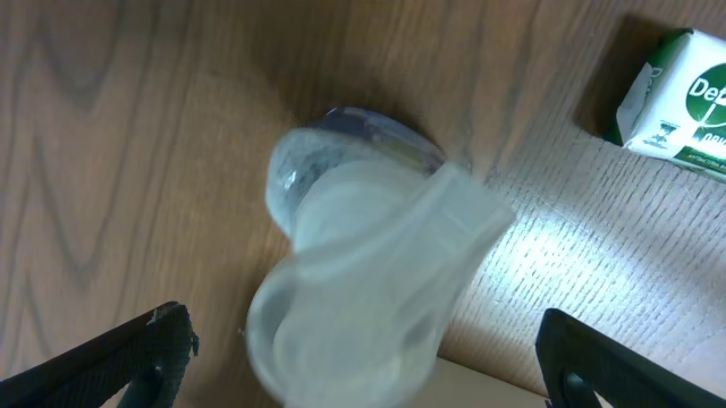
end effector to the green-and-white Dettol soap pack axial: 100 millimetres
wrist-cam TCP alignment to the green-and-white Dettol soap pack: 144 millimetres to the right / 39 millimetres up
